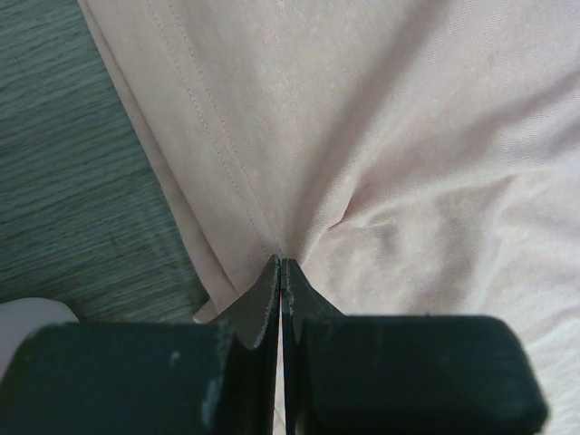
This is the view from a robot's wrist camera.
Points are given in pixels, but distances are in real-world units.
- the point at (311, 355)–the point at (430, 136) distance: 14.0 centimetres
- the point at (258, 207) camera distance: 15.3 centimetres
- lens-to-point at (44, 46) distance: 12.5 centimetres
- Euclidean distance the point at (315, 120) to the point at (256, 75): 2.9 centimetres
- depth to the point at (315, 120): 14.4 centimetres
